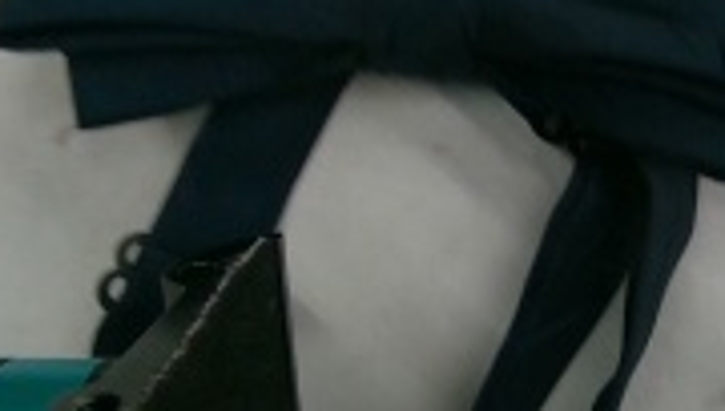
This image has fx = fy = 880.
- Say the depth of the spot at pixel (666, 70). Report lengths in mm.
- Somewhere near 118 mm.
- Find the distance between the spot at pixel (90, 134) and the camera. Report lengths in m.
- The depth is 0.153 m.
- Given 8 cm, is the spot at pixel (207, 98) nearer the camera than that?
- no
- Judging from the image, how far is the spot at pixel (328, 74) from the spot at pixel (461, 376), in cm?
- I get 5.2 cm.
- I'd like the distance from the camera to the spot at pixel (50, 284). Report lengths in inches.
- Its depth is about 5.8 in.
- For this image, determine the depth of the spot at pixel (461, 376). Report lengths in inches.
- I'd estimate 5.2 in.
